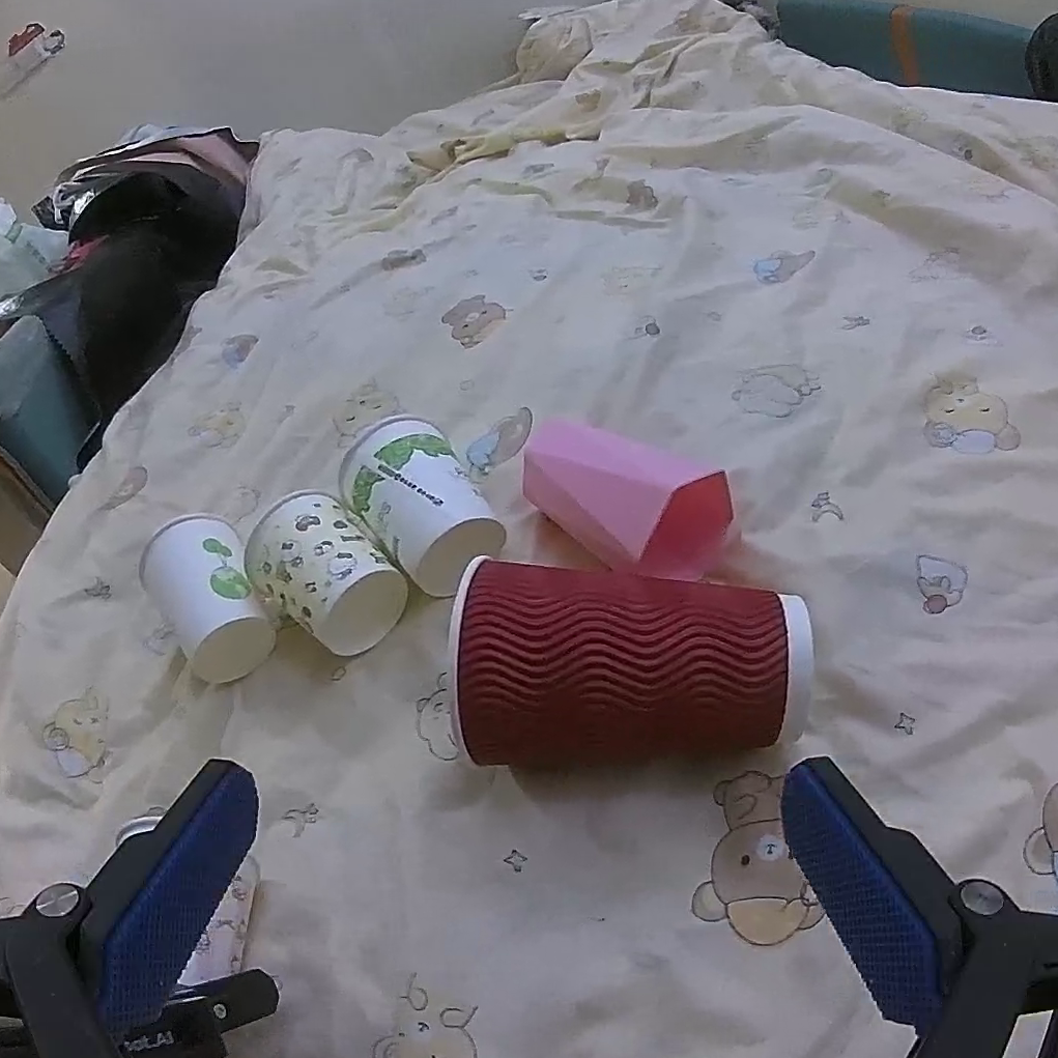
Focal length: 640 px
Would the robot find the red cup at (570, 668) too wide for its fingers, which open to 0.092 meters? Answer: no
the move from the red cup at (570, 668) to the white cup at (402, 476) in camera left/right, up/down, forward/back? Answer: left: 0.077 meters; up: 0.084 meters; forward: 0.099 meters
